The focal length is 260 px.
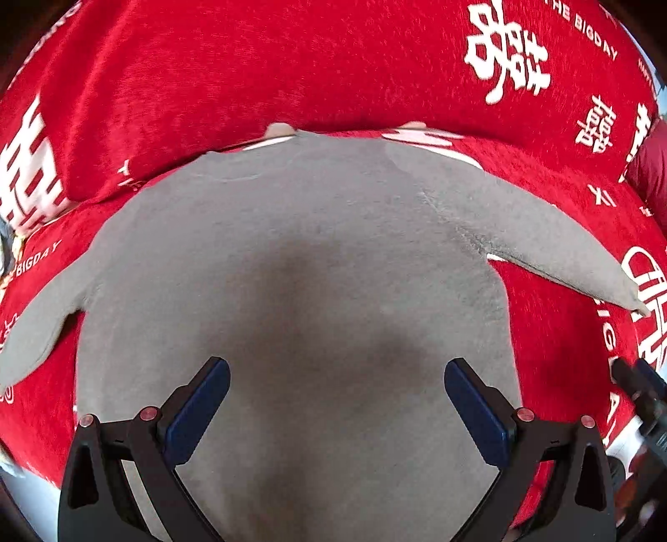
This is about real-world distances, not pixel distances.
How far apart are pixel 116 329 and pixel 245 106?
0.294 m

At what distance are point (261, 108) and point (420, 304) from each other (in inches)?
11.93

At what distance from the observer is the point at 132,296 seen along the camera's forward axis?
0.584ft

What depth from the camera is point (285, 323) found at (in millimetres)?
162

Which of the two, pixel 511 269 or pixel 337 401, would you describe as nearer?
pixel 337 401

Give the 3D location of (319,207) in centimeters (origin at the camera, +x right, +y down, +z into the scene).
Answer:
(-1.3, -6.3, 20.8)

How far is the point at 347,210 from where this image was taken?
0.205 meters

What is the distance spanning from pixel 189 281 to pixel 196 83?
0.829 feet

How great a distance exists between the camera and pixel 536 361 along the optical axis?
144mm

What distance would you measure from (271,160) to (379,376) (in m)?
0.245

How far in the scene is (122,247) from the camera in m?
0.201

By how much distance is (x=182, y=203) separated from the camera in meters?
0.227

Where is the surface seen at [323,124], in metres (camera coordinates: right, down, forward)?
(-0.017, -0.221, 0.310)

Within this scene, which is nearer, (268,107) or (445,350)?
(445,350)

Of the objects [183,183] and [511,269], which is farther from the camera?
[183,183]

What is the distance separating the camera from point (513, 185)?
0.767 feet

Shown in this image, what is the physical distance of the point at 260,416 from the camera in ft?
0.431

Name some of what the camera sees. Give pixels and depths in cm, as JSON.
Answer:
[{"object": "red cover", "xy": [555, 334], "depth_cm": 15.3}, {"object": "red cushion", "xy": [250, 75], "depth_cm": 22.2}]
